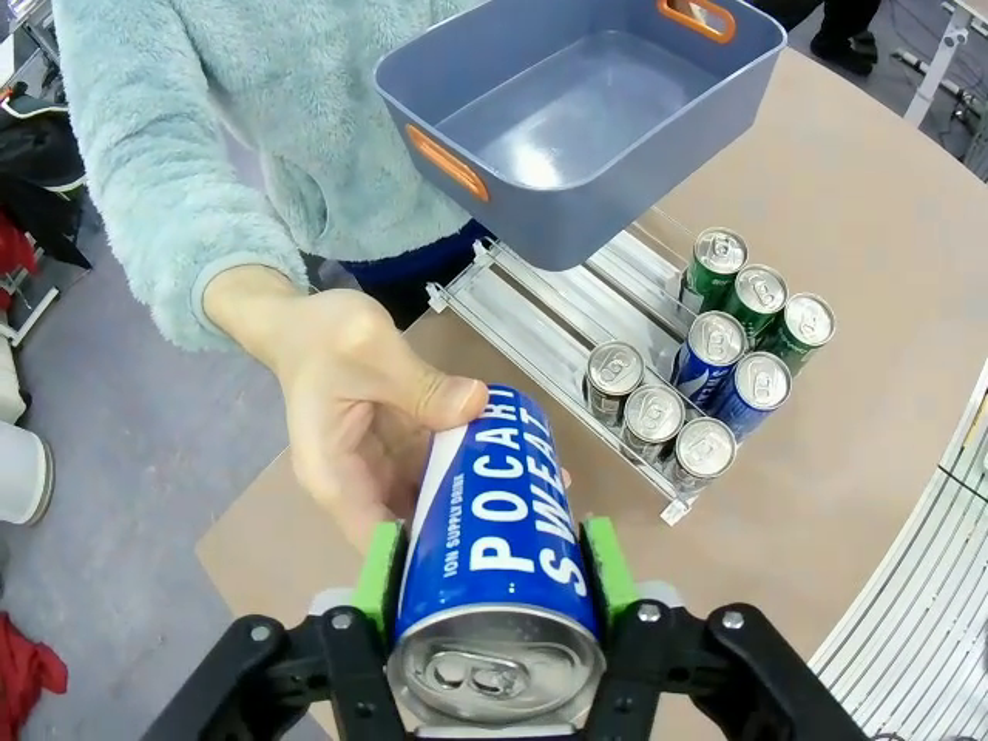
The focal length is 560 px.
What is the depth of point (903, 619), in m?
0.556
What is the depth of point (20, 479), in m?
1.472
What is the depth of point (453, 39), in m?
0.376
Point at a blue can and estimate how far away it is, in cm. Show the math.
Position in the image: (715, 346)
Endpoints: (685, 341), (729, 371)
Span in the image = sqrt((729 - 685)^2 + (371 - 341)^2) = 53 px
Actual span: about 4.6 cm
Distance = focal length * actual span / span in the image = 560 * 4.6 / 53 = 48.6 cm
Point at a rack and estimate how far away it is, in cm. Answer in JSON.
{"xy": [544, 317], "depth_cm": 63.4}
